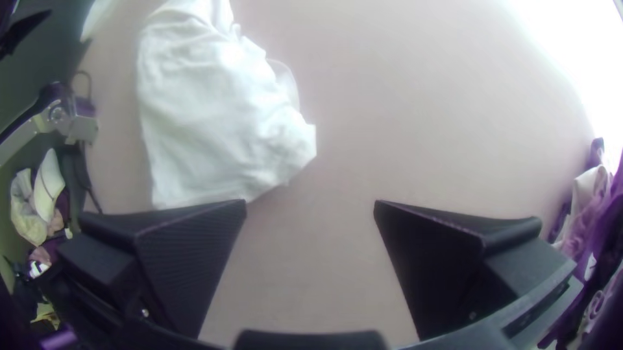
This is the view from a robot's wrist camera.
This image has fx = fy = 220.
* **depth of the point at x=172, y=77:** 7 in
* **farther from lens, the t-shirt at x=220, y=117 or the point at x=469, y=128:** the point at x=469, y=128
* **distance camera to the point at x=371, y=144:** 8 in
* **distance between the t-shirt at x=220, y=117 and the point at x=171, y=216:** 4 in
* **true distance the point at x=371, y=144 to the point at x=334, y=314:** 7 in
* **the point at x=334, y=314 distance from lens:** 8 in
